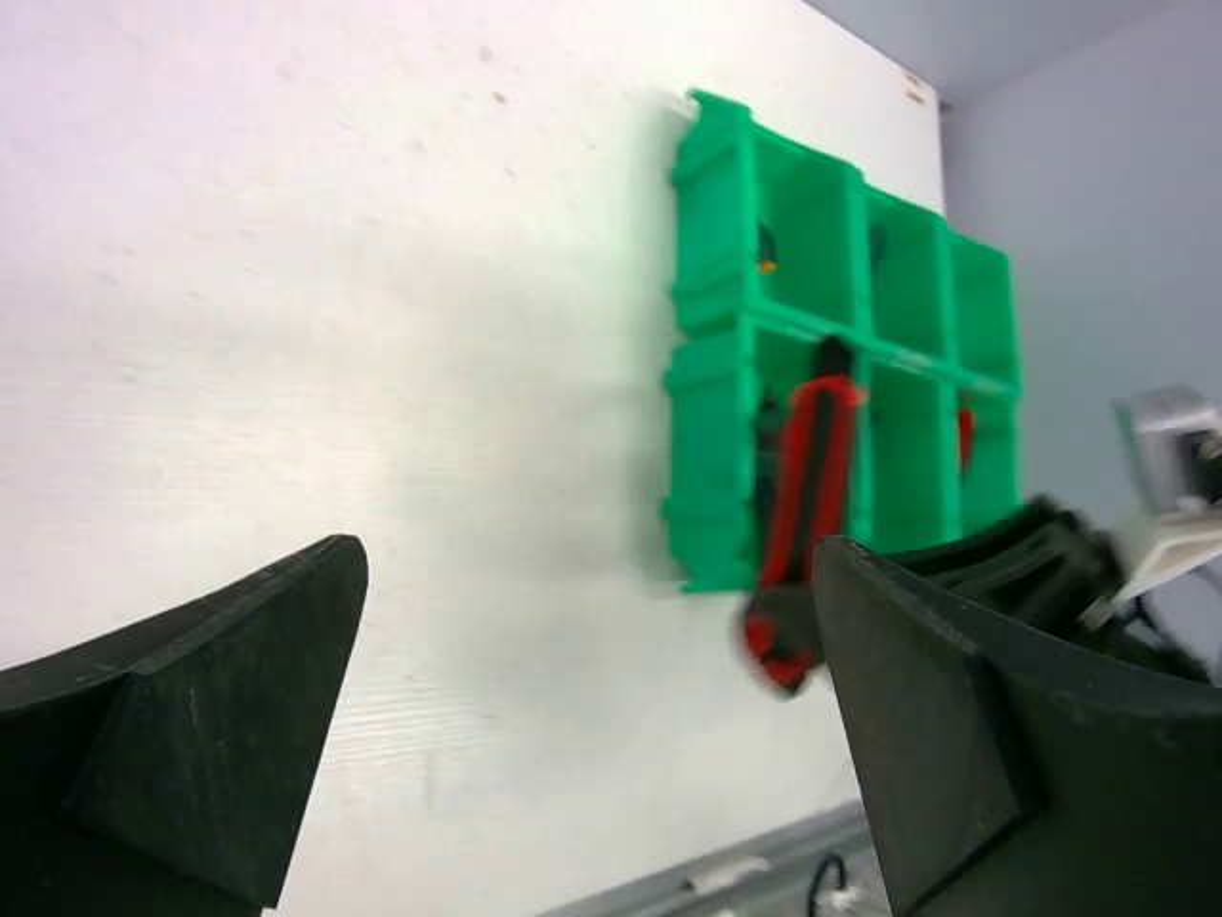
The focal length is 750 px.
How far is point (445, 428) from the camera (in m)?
0.417
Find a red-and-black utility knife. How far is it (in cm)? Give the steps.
Location: (783, 640)
Endpoints: (773, 510), (841, 521)
Size in the image = sqrt((841 - 773)**2 + (521 - 510)**2) = 69 px
True size ~ 2.9 cm
Depth = focal length * true size / size in the image = 750 * 2.9 / 69 = 31.5 cm
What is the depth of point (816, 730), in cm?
59.0
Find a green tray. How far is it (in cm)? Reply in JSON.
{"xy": [948, 348], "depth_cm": 60.3}
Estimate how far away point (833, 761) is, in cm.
60.0
